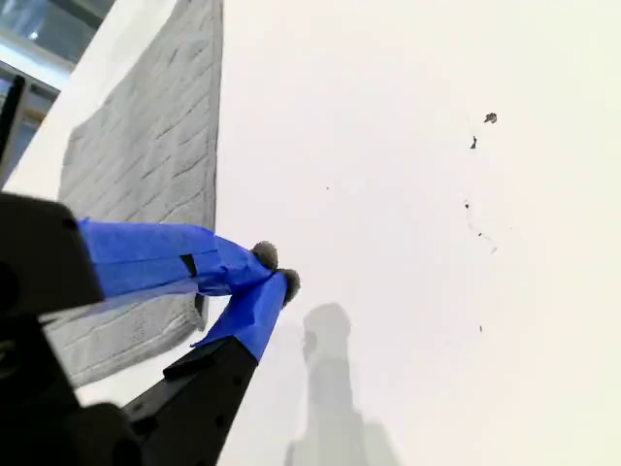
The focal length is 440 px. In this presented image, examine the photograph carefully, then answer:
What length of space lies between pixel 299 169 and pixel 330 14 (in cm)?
8.0

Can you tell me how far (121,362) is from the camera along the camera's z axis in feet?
0.806

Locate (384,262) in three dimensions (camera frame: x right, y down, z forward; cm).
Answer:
(2.3, 1.0, 14.4)

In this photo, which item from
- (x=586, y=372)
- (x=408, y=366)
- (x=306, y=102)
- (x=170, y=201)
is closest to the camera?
(x=586, y=372)

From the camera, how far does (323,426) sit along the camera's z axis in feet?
0.467

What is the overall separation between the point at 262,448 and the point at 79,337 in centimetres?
19.1

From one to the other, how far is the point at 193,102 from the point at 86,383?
0.620 ft

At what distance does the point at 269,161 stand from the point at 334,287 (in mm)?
81

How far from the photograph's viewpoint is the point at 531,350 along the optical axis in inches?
4.19

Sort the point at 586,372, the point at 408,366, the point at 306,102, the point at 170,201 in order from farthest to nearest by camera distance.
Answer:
the point at 170,201, the point at 306,102, the point at 408,366, the point at 586,372

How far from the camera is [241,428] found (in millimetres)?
168

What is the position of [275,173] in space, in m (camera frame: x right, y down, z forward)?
(-0.018, -0.028, 0.203)

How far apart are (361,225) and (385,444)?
0.230ft

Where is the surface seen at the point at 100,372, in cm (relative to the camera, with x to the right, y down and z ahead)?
(-12.6, 8.2, 25.9)

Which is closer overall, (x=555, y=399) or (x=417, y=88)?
(x=555, y=399)

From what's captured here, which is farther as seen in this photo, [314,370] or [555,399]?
[314,370]

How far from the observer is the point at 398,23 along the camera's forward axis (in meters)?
0.174

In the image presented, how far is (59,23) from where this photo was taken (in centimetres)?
228.4

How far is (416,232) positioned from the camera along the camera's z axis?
0.139 metres

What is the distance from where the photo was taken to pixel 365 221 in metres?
0.156

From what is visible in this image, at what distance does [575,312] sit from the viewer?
102mm

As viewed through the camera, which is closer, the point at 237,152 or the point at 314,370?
the point at 314,370

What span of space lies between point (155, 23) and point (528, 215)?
0.396 metres
